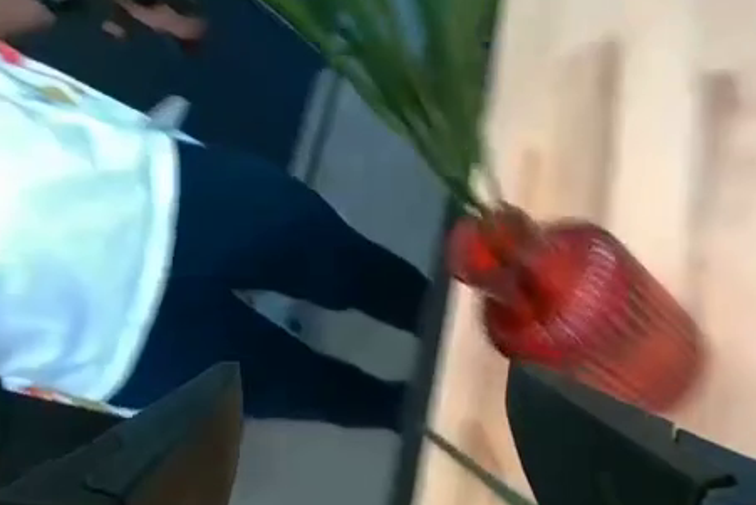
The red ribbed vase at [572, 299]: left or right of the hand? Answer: From what I can see, right.
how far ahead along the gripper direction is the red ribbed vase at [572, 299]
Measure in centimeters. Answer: The red ribbed vase at [572, 299]: 7.3 centimeters.
